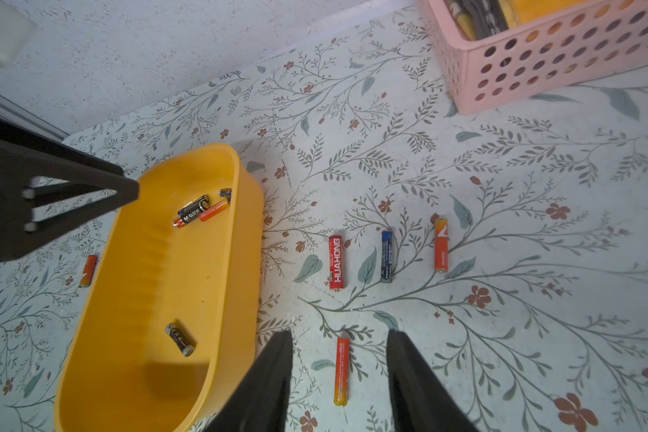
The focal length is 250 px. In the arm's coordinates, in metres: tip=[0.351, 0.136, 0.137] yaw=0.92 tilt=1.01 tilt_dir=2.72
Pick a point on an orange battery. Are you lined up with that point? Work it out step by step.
Orange battery: pixel (441, 223)
Where the gripper would land, going straight down: (393, 350)
Offset right in the picture: about 0.052 m
Offset up in the picture: about 0.090 m
Picture right, in the arm's axes = (cos(yaw), sin(yaw)) = (cos(0.92), sin(0.92)) = (0.606, 0.796)
Picture up, in the arm's axes = (-sin(yaw), cos(yaw)) = (-0.796, 0.606)
Move = offset right * picture right + offset up * picture up = 0.052 * (0.606, 0.796) + 0.090 * (-0.796, 0.606) = (-0.040, 0.096) m
Goal = tip + move = (0.351, 0.136) + (-0.040, 0.096) = (0.311, 0.232) m
Distance to move = sqrt((-0.040)^2 + 0.096^2) = 0.104 m
Lined up (within 0.02 m)? 0.104 >= 0.02, so no
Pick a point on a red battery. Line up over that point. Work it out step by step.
Red battery: pixel (335, 240)
Where the gripper would land, going straight down: (393, 350)
Offset right in the picture: about -0.044 m
Offset up in the picture: about 0.086 m
Picture right, in the arm's axes = (cos(yaw), sin(yaw)) = (cos(0.92), sin(0.92)) = (0.606, 0.796)
Picture up, in the arm's axes = (-sin(yaw), cos(yaw)) = (-0.796, 0.606)
Move = offset right * picture right + offset up * picture up = -0.044 * (0.606, 0.796) + 0.086 * (-0.796, 0.606) = (-0.095, 0.017) m
Goal = tip + move = (0.351, 0.136) + (-0.095, 0.017) = (0.256, 0.153) m
Distance to move = sqrt((-0.095)^2 + 0.017^2) = 0.097 m
Lined up already (within 0.02 m)? 0.097 >= 0.02, so no
